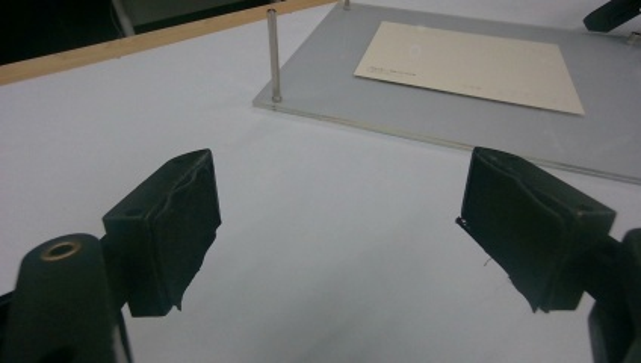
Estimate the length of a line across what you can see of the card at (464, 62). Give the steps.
Real size ≈ 19.0 cm
Edges: (369, 46), (570, 80)
Size in the image = √((570 − 369)² + (80 − 46)²) = 204 px
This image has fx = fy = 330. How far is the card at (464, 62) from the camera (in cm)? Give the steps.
Depth = focal length × real size ÷ size in the image = 330 × 19.0 ÷ 204 = 30.7 cm
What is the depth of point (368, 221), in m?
0.181
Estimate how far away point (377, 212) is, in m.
0.186
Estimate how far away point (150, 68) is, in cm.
29.9
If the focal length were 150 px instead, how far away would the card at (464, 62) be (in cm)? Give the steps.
Depth = focal length × real size ÷ size in the image = 150 × 19.0 ÷ 204 = 14.0 cm
